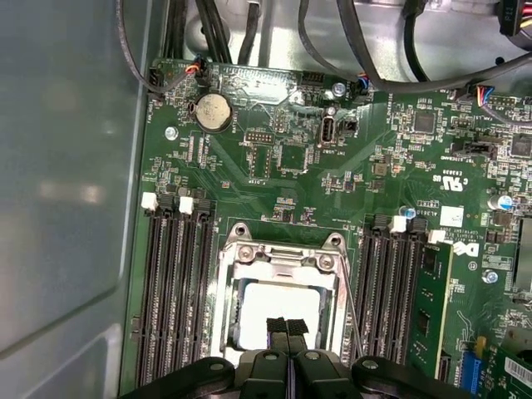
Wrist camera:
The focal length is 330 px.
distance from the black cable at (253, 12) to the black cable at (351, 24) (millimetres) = 95
